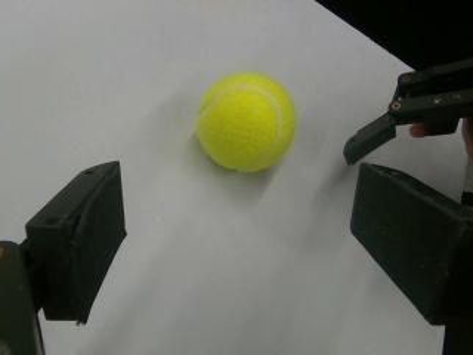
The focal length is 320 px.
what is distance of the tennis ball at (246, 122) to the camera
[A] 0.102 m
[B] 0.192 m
B

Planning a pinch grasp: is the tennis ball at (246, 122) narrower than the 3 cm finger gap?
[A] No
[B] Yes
A

